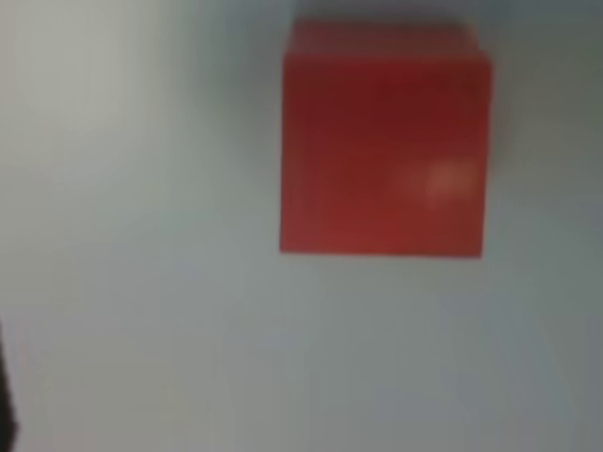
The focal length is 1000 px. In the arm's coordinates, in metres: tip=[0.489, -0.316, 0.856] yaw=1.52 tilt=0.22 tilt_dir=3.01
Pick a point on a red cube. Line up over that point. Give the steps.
Red cube: pixel (386, 137)
Going straight down, the gripper lands at: (383, 168)
Offset right in the image ~ 0.001 m
Offset up in the image ~ 0.007 m
Image right, in the arm's axes = (cos(yaw), sin(yaw)) = (cos(1.52), sin(1.52)) = (0.051, 0.999)
Image up, in the arm's axes = (-sin(yaw), cos(yaw)) = (-0.999, 0.051)
Move = offset right * image right + offset up * image up = 0.001 * (0.051, 0.999) + 0.007 * (-0.999, 0.051) = (-0.007, 0.001) m
New position = tip + move = (0.489, -0.316) + (-0.007, 0.001) = (0.482, -0.315) m
Length of the move = sqrt((-0.007)**2 + 0.001**2) = 0.007 m
Lined up before the move (within 0.02 m)? 0.007 < 0.02, so yes
